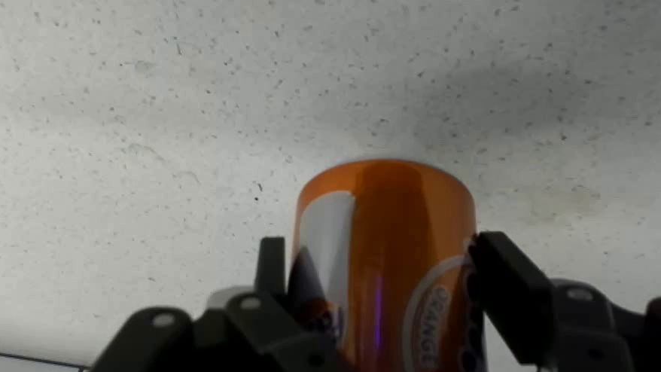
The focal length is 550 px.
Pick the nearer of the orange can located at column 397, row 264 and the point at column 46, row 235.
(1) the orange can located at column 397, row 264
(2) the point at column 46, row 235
1
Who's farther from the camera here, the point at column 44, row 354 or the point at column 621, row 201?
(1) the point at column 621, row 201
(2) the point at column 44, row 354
2
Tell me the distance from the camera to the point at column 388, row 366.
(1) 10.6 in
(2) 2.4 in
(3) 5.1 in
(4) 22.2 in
3
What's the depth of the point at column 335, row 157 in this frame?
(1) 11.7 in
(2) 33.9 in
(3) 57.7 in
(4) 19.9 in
1
